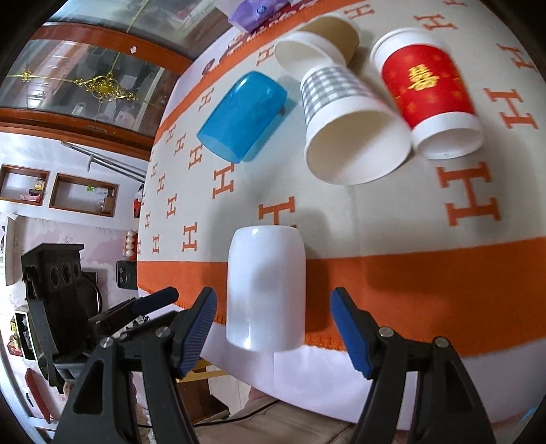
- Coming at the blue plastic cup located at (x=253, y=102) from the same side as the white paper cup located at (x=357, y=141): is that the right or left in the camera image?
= right
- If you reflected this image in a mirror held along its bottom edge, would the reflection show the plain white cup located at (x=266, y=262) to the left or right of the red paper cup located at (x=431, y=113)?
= left
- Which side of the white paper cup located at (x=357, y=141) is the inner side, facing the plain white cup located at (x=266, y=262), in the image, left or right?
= left
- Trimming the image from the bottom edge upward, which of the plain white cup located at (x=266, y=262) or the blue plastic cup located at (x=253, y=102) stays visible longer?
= the blue plastic cup
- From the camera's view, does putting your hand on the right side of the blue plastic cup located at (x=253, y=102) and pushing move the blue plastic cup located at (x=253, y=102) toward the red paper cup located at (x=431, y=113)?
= no
